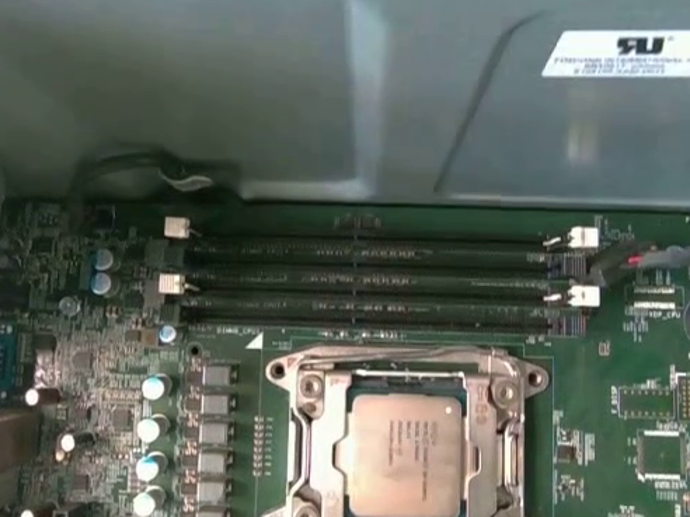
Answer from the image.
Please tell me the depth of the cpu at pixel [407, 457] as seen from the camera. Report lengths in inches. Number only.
7.4

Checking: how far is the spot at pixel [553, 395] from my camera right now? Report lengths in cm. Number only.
19.9

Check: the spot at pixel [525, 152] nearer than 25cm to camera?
yes

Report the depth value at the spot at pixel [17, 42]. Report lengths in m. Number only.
0.112

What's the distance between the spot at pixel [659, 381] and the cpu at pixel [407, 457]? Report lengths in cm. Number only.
9.6

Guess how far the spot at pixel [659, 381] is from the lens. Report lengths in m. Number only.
0.198

